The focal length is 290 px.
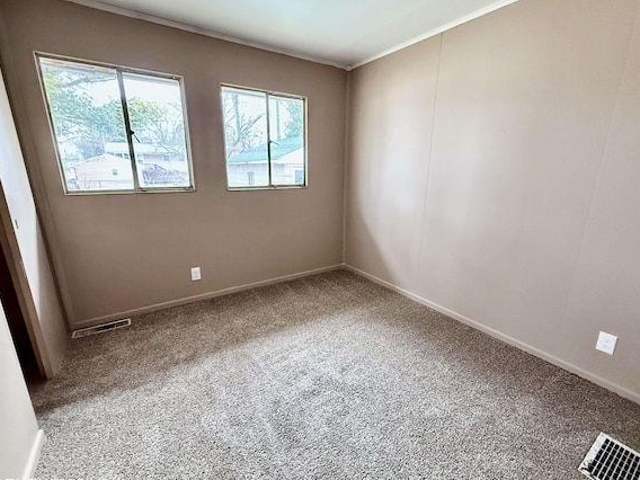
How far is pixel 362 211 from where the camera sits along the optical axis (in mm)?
3394

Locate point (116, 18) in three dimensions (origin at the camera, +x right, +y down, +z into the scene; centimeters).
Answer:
(-146, -160, 215)

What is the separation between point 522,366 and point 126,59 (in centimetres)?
359

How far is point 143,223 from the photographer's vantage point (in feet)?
8.21

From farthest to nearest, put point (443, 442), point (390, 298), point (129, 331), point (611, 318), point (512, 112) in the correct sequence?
point (390, 298) > point (129, 331) > point (512, 112) > point (611, 318) > point (443, 442)

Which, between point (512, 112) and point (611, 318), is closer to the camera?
point (611, 318)

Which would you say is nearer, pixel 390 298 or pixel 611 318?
pixel 611 318

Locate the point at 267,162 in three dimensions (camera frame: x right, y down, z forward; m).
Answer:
(-0.54, -0.80, 3.03)

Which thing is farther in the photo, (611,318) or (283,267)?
(283,267)

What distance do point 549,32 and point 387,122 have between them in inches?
54.8

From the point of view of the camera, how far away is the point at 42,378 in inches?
72.3

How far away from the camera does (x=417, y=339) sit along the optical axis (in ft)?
7.28

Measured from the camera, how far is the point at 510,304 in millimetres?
2103

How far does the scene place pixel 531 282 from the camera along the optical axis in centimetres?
197

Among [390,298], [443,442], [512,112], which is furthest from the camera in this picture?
[390,298]

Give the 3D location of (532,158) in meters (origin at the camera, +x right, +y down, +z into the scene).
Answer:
(1.42, -0.54, 1.87)

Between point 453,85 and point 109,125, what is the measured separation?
2.69 m

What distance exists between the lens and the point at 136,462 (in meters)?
1.31

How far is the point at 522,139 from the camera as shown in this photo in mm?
1912

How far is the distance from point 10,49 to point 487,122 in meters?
3.22

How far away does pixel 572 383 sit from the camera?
1.72 metres

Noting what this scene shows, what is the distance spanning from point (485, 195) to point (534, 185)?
1.10 ft

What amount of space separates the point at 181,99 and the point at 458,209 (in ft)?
8.21
